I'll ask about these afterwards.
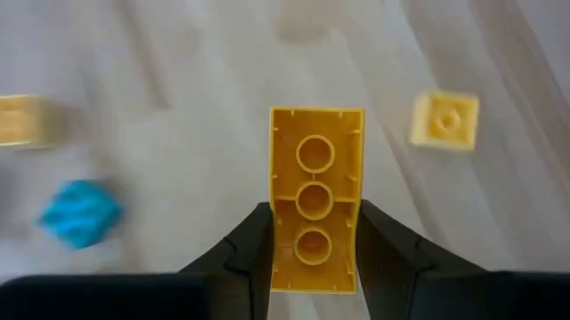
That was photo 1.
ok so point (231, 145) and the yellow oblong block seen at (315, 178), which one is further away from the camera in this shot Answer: Farther: point (231, 145)
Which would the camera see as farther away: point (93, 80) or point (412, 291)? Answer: Farther: point (93, 80)
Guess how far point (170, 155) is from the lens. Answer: Estimated at 19.7 centimeters.
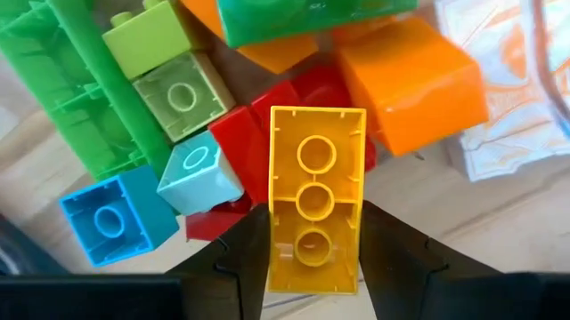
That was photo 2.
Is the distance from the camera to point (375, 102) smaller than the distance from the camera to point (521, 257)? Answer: yes
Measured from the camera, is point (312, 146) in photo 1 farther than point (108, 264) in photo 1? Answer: no
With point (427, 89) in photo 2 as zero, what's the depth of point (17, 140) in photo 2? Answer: The gap is 7.6 centimeters.
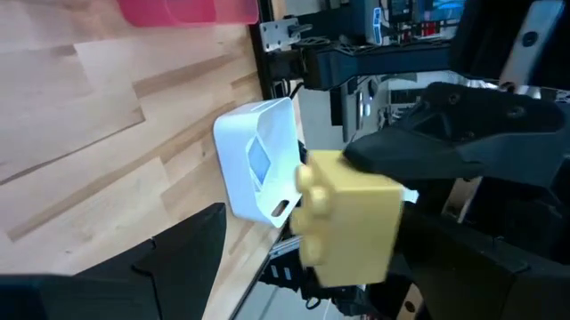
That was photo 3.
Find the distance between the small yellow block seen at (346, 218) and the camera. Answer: Close to 7.6 centimeters.
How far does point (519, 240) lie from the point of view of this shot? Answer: Depth: 12.9 centimeters.
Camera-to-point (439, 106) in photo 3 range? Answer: Depth: 13.1 centimeters.
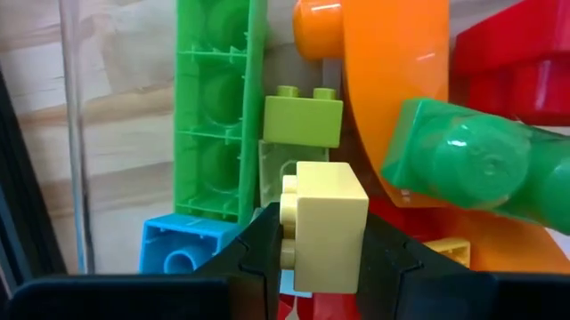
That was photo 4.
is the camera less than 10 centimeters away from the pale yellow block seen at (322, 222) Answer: yes
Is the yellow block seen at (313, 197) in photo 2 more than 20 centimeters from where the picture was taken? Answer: no
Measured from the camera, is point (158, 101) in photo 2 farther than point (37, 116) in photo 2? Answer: no
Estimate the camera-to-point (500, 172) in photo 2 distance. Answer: Maybe 14.6 centimeters.
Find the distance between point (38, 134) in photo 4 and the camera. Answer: Approximately 17.8 centimeters.
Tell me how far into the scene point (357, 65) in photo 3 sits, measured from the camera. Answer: The depth is 48.9 centimeters.
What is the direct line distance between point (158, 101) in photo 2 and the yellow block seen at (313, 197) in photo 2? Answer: 8.2 centimeters or so.
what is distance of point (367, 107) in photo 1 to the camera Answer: Depth: 19.7 centimeters.
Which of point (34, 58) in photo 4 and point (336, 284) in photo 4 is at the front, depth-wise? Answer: Point (336, 284) in photo 4.
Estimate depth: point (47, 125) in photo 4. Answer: 17.6 centimeters, roughly.
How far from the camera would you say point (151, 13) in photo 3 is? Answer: About 27.9 centimeters.
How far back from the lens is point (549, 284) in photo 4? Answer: Estimated at 3.5 centimeters.
